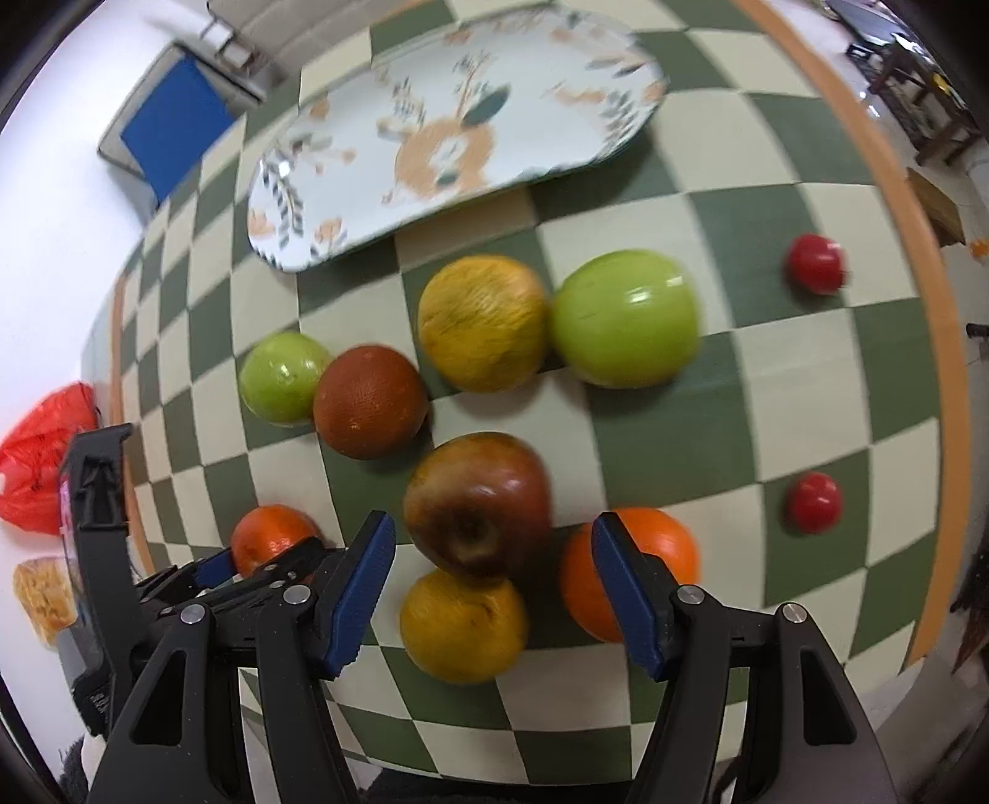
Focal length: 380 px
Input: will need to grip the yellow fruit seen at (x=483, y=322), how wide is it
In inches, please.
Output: Around 2.0 in across.
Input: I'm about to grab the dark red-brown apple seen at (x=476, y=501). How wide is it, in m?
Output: That'd be about 0.060 m.
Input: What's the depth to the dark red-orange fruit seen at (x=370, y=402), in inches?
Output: Roughly 6.0 in.
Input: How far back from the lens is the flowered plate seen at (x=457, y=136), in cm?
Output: Estimated at 17.5 cm.
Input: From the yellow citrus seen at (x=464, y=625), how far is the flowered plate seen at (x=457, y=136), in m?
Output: 0.252 m
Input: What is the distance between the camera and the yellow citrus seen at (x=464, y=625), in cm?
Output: I'd estimate 14.3 cm.
